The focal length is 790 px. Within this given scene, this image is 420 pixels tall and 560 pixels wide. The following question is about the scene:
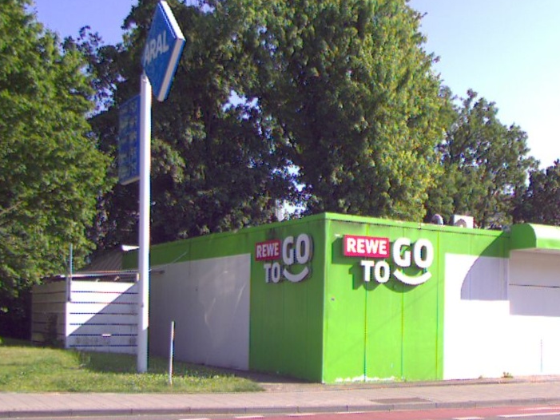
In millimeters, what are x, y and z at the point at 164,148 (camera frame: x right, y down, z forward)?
(-4895, -2444, 34125)

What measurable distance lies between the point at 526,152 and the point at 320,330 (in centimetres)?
4407

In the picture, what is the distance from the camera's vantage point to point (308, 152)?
1562 inches

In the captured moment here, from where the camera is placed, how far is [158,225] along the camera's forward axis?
3969cm

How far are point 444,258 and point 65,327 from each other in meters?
10.7

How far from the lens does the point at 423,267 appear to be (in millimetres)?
19303

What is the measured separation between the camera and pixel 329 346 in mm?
17793

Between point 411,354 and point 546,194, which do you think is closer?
point 411,354

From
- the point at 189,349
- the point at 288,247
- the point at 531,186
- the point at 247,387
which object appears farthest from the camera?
the point at 531,186

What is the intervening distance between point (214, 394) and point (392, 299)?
19.3ft

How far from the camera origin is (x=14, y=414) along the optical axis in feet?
41.0

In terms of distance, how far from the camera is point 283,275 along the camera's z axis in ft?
63.1

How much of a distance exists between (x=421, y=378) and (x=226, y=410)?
6.72 m

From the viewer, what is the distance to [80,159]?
72.0ft

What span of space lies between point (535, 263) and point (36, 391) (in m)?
13.9

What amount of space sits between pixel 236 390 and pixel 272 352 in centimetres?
418

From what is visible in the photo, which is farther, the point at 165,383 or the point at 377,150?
the point at 377,150

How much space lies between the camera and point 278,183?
37.7 m

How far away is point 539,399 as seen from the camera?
1556 centimetres

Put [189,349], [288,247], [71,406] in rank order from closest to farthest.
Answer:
[71,406] → [288,247] → [189,349]

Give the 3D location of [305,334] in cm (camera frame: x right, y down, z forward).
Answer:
(59, 279, 1813)

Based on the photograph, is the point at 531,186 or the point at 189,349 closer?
the point at 189,349

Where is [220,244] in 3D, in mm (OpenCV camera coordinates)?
(-1654, 957, 22315)
